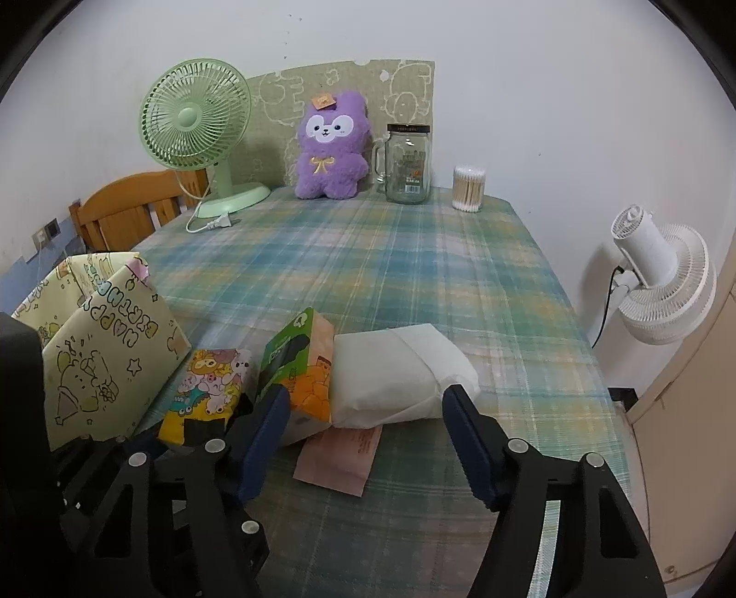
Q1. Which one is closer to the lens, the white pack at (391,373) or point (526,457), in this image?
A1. point (526,457)

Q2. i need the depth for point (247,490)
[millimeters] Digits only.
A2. 65

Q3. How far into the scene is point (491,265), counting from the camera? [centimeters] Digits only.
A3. 30.0

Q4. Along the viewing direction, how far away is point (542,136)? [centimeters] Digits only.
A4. 39.9

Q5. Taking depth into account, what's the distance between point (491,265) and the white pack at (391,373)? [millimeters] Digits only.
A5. 216

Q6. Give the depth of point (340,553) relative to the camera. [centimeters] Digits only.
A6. 10.5

